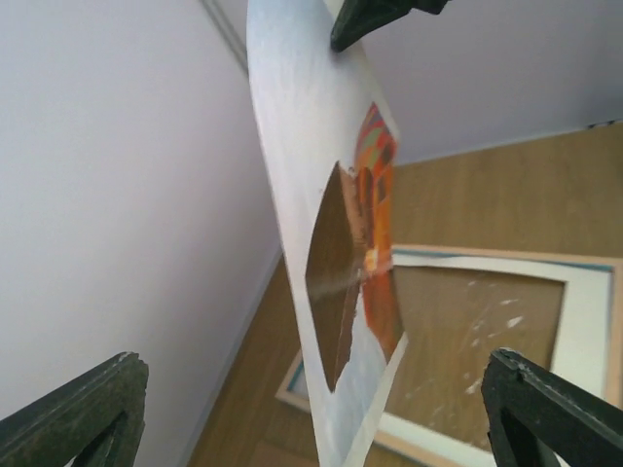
Has pixel (226, 218) got more than 400 millimetres of space between it and the camera?
(A) Yes (B) No
Answer: (A)
what's the real distance pixel (226, 218) to pixel (424, 309)
(A) 439 millimetres (B) 217 millimetres (C) 309 millimetres (D) 153 millimetres
Answer: (A)
Say the depth of pixel (563, 449).
(A) 173 millimetres (B) 41 millimetres (C) 107 millimetres (D) 66 millimetres
Answer: (D)
Can you tell if pixel (598, 343) is closer to the camera than pixel (487, 380)?
(A) No (B) Yes
Answer: (A)
